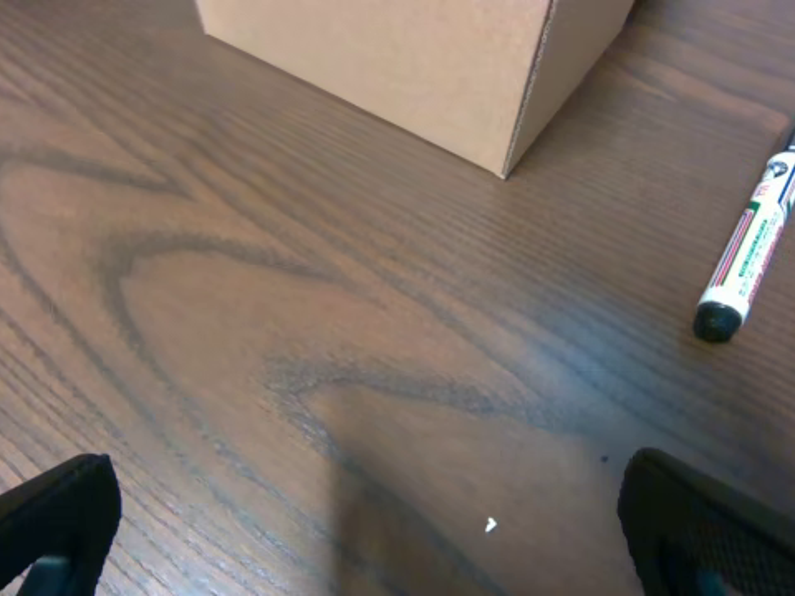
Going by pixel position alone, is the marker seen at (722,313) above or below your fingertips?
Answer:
above
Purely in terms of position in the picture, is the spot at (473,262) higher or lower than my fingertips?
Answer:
higher
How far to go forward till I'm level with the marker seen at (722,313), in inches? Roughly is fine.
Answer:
4in
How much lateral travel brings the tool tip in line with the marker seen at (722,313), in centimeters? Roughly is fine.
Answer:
right 13cm
